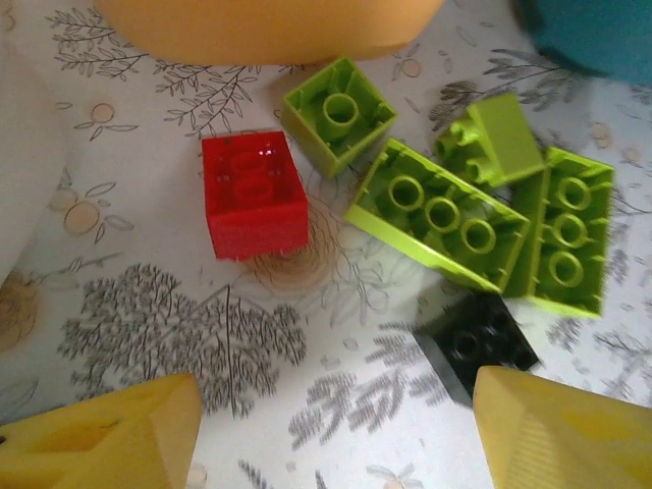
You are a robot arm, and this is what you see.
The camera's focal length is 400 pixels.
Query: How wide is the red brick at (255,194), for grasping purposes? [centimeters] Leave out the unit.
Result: 3.1
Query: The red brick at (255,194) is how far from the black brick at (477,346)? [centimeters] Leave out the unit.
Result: 9.3
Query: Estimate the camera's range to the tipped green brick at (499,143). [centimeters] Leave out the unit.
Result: 14.6
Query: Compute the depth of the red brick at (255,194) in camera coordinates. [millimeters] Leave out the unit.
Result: 127
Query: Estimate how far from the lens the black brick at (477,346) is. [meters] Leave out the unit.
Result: 0.140
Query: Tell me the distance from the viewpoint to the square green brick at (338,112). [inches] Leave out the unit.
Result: 6.1
